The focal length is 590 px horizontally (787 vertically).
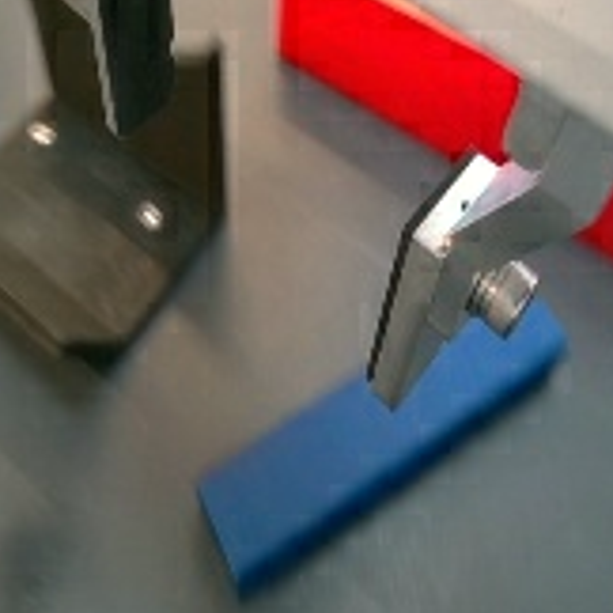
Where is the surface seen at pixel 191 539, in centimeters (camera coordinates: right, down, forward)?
(-4.3, 6.6, 21.6)

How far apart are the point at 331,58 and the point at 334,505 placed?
19.7 cm

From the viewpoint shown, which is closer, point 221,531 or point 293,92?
point 221,531

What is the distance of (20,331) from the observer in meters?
0.252

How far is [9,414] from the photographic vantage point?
23.3 cm

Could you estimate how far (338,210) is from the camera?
0.298 m

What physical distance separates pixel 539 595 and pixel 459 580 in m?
0.028

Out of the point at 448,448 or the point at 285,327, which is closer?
the point at 448,448

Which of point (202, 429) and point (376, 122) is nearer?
point (202, 429)

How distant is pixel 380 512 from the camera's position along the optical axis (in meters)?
0.228

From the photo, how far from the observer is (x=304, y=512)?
20.4 cm

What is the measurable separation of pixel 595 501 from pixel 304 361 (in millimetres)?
118

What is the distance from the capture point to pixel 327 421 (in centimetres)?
22.0

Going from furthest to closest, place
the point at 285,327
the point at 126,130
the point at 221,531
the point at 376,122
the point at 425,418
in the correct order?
the point at 376,122
the point at 285,327
the point at 425,418
the point at 221,531
the point at 126,130

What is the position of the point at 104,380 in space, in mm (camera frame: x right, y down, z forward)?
(-86, 24, 244)

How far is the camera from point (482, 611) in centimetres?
21.5

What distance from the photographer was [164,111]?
0.873 feet

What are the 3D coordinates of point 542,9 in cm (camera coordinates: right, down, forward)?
(2.5, -2.4, 6.8)

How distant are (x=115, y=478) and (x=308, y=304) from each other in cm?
10.2

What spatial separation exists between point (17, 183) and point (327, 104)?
6.63 inches

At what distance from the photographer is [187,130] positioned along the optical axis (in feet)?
0.864

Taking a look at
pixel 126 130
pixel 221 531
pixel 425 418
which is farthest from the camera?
pixel 425 418

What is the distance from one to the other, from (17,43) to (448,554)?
0.321 metres
